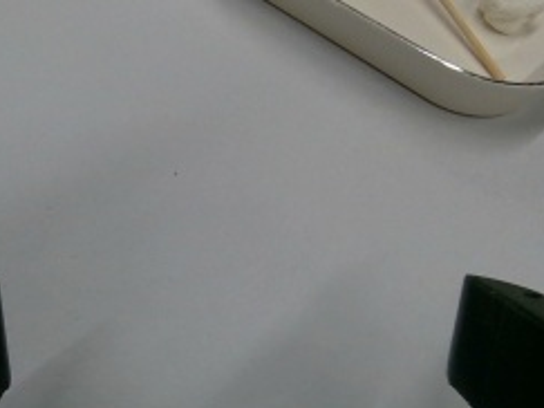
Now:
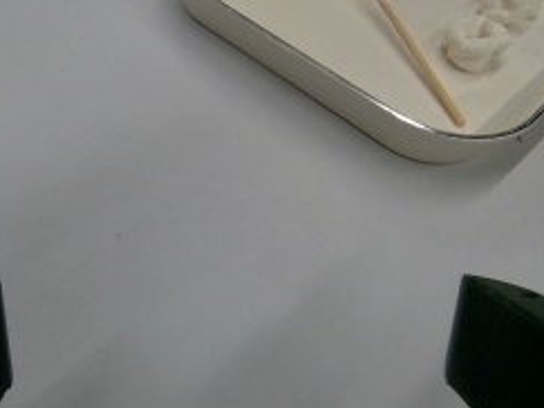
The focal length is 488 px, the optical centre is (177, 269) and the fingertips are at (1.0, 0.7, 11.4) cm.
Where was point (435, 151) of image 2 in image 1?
[477, 102]
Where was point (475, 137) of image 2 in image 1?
[519, 84]
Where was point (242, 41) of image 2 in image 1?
[287, 0]
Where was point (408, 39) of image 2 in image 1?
[448, 3]
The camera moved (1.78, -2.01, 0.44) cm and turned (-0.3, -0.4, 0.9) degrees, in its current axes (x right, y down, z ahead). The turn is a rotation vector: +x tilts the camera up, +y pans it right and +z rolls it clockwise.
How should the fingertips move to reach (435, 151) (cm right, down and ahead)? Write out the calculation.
Match in image 1: (477, 102)
Lens distortion: small
With the camera's turn undone = (477, 102) rotated by (0.3, 0.4, -0.9) degrees = (480, 94)
Shift in y = 94 - 151 = -57 px
Pixels from centre = 94 - 269 = -175 px
Depth = (focal length * move down - pixels from centre * move ahead) / shift = (488 * (-2.01) - (-175) * 0.44) / (-57) = (-980.88 - (-77)) / (-57) = -903.88 / (-57) = 15.9 cm
Right of the camera = (x - centre x) * depth / focal length = (435 - 177) * 15.9 / 488 = 8.4 cm
Down from the camera = (y - centre y) * depth / focal length = (151 - 269) * 15.9 / 488 = -3.8 cm
From the fingertips = (right, down, depth) - fingertips = (8.4, -3.8, 15.9) - (1.0, 0.7, 11.4) = (7.4, -4.5, 4.5) cm
Would closing now pinch that exact spot? no
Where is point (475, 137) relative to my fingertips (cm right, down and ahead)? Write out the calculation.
Match in image 1: (519, 84)
Lens distortion: small
With the camera's turn undone = (519, 84) rotated by (0.3, 0.4, -0.9) degrees = (522, 75)
Shift in y = 75 - 137 = -62 px
Pixels from centre = 75 - 269 = -194 px
Depth = (focal length * move down - pixels from centre * move ahead) / shift = (488 * (-2.01) - (-194) * 0.44) / (-62) = (-980.88 - (-85.36)) / (-62) = -895.52 / (-62) = 14.4 cm
Right of the camera = (x - centre x) * depth / focal length = (475 - 177) * 14.4 / 488 = 8.8 cm
Down from the camera = (y - centre y) * depth / focal length = (137 - 269) * 14.4 / 488 = -3.9 cm
From the fingertips = (right, down, depth) - fingertips = (8.8, -3.9, 14.4) - (1.0, 0.7, 11.4) = (7.8, -4.6, 3.0) cm
Would closing now pinch that exact spot? no
